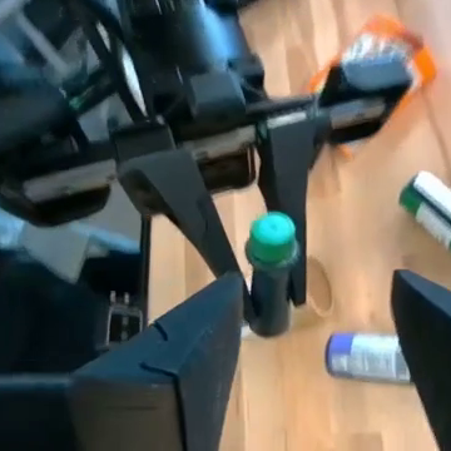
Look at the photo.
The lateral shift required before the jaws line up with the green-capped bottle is 15 mm to the left.
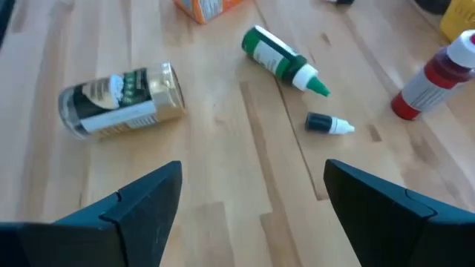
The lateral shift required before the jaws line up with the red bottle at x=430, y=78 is 162 mm to the right.
